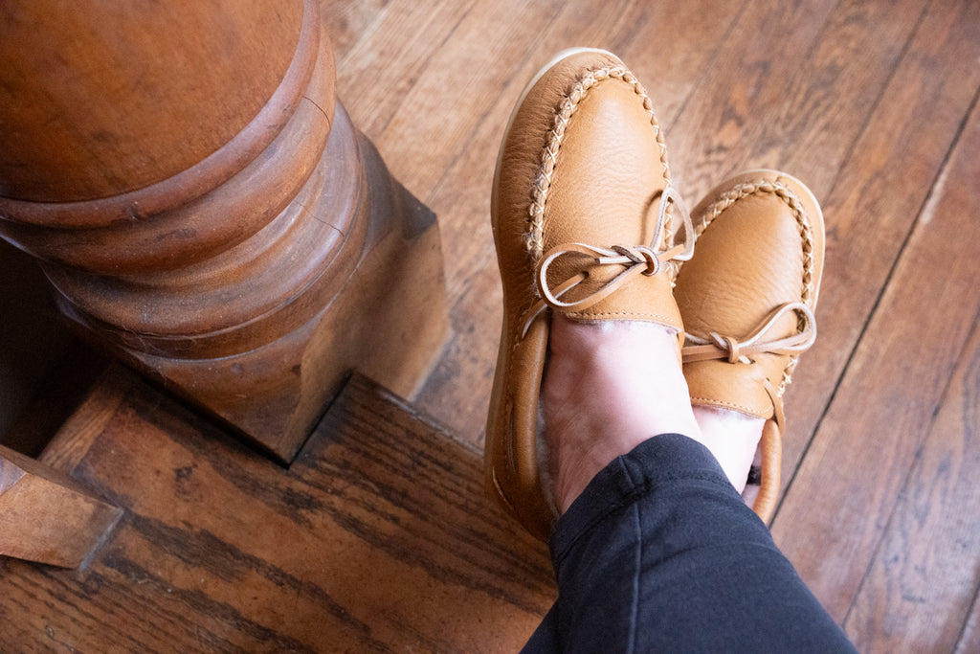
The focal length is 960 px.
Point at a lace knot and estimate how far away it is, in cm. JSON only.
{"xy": [610, 257], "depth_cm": 47.1}
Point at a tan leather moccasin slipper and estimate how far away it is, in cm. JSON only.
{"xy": [572, 245], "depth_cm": 46.5}
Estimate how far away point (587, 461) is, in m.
0.436
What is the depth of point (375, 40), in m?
0.664
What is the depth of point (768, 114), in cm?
67.3
